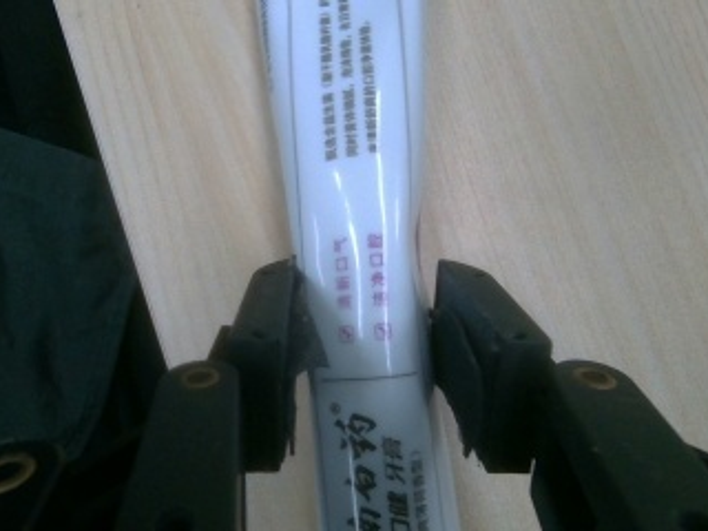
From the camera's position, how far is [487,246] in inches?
4.95

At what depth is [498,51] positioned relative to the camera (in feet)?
0.42

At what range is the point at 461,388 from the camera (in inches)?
3.23

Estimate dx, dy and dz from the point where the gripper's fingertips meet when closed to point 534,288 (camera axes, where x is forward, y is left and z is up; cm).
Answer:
(1.3, -4.4, 0.1)

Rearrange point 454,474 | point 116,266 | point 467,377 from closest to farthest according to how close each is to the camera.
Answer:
point 467,377
point 454,474
point 116,266

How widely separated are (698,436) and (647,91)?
89 mm

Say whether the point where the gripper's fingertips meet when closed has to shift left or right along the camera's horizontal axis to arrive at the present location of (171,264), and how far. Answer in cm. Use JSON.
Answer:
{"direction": "left", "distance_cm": 4.8}

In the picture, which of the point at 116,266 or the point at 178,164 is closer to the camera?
the point at 178,164

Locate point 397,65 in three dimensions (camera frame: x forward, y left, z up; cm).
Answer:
(8.5, -0.7, 3.5)

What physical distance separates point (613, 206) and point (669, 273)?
0.02m

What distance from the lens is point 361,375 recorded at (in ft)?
0.28

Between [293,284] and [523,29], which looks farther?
[523,29]

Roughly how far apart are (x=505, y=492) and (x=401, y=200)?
0.272ft

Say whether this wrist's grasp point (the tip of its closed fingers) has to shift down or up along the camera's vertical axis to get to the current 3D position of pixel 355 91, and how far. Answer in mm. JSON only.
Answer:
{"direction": "up", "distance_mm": 37}

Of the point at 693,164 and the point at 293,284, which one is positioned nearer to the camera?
the point at 293,284

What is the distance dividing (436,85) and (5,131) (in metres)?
0.19

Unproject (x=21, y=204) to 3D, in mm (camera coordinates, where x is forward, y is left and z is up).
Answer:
(201, 146, 27)

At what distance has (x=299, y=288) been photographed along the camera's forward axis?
0.09 m

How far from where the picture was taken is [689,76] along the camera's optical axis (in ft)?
0.43

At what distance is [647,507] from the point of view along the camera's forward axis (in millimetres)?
49

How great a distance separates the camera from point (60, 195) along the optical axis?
0.20m

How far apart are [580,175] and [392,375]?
0.08 meters

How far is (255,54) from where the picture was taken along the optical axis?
12.5 cm

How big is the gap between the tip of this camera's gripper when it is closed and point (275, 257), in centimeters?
2.5

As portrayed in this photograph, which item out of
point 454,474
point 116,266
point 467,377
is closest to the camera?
point 467,377

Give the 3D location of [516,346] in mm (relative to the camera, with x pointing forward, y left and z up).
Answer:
(71, -23, -12)
